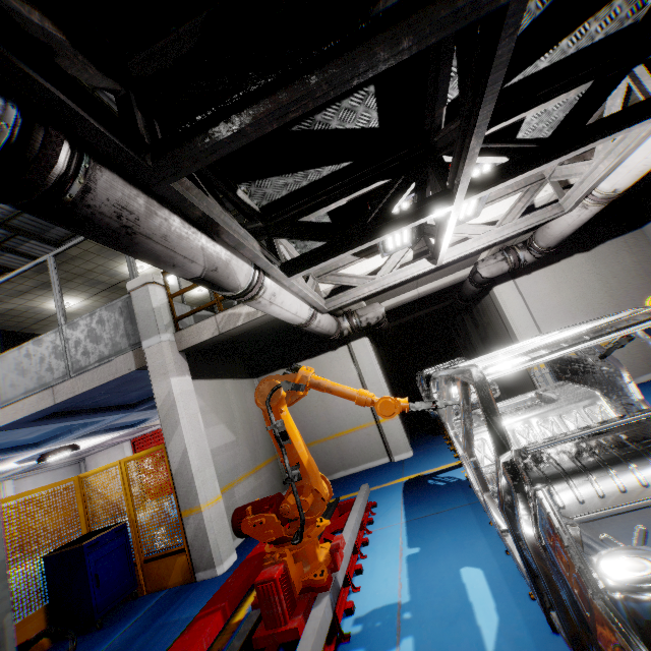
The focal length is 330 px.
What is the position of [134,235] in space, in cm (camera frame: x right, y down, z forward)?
(-111, -53, 190)

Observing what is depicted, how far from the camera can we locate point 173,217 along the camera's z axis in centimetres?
207

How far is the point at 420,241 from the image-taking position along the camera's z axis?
543 cm

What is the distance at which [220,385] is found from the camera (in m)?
7.80

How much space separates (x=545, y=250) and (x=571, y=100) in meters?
3.22

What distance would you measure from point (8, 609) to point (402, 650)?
16.2ft

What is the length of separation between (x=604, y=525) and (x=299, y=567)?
2.69 meters

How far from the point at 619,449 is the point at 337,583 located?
109 inches

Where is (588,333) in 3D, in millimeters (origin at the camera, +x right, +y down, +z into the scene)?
(1893, 55, 2344)

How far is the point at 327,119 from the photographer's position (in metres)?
2.80

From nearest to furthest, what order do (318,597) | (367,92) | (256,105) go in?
(256,105)
(367,92)
(318,597)

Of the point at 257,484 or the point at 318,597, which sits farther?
the point at 257,484

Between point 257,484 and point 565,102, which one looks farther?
point 257,484

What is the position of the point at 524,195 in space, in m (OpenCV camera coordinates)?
(3.13, -2.04, 5.12)

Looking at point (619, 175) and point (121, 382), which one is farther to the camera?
point (121, 382)

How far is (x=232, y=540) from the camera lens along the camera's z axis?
566cm

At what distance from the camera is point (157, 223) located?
196 cm

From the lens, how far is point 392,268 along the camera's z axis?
5.46m

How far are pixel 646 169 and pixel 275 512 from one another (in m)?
5.68

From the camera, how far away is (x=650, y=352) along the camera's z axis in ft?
24.4

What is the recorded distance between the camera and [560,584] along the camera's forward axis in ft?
4.88

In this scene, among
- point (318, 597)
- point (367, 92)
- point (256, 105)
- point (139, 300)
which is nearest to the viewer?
point (256, 105)

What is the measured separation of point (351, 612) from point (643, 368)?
8411 millimetres
